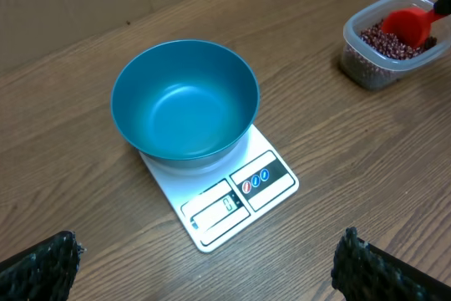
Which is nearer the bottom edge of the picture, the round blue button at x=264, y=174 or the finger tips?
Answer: The finger tips
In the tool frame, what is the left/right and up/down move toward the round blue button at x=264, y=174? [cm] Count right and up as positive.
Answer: (7, -11)
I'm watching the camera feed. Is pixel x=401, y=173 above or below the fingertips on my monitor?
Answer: Above
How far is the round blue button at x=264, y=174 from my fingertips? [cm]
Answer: 26
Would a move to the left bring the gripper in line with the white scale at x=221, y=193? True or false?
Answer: False
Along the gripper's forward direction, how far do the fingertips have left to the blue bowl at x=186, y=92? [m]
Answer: 0.31
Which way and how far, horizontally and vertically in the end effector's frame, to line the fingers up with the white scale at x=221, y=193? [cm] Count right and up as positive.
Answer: (1, -12)
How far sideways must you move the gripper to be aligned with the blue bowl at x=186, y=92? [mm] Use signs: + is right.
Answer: -34
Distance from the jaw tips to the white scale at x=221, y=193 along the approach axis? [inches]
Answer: 8
